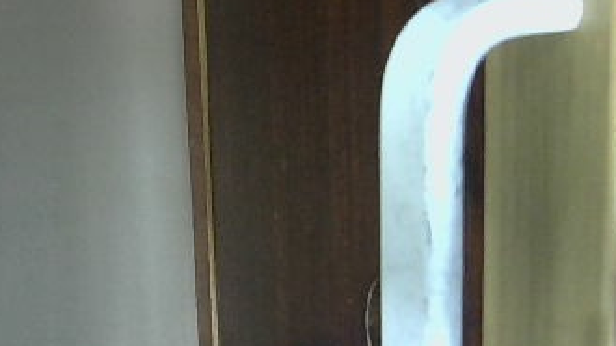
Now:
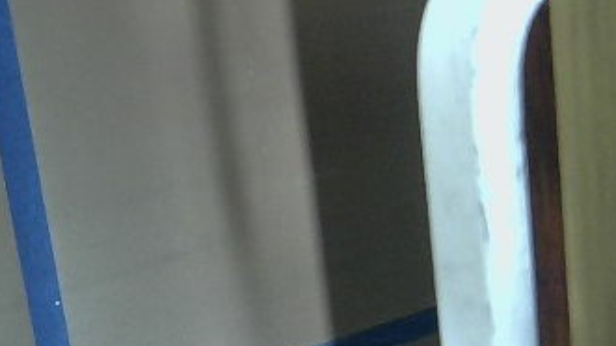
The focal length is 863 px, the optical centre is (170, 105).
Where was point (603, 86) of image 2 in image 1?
moved
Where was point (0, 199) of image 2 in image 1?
out of view
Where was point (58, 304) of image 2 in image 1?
out of view
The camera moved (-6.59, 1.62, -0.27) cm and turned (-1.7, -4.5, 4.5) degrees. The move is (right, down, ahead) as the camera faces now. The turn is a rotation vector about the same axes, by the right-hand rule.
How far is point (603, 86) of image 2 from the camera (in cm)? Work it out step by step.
In image 1: it moved, so can't triangulate
Depth by eye ~ 14.5 cm
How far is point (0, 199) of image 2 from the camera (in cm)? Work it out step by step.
In image 1: out of view, so can't triangulate
Depth by eye ~ 24.3 cm
